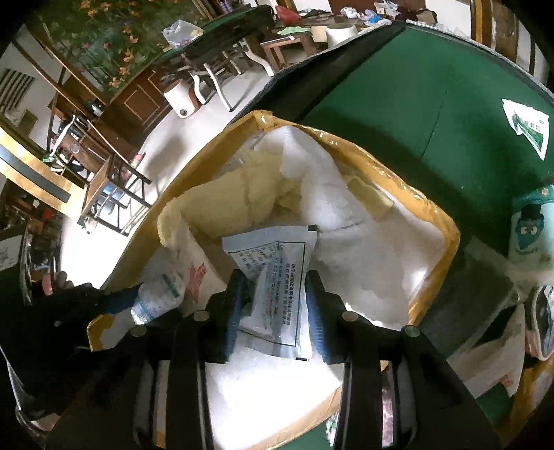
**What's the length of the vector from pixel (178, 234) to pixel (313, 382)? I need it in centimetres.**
approx. 14.3 centimetres

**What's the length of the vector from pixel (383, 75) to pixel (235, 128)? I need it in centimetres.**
approx. 22.3 centimetres

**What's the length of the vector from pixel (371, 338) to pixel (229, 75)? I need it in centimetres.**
approx. 275.1 centimetres

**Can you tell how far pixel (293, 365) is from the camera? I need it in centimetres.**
approx. 12.5 centimetres

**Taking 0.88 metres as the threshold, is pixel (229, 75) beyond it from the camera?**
yes

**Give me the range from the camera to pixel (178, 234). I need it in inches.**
approx. 5.7 inches

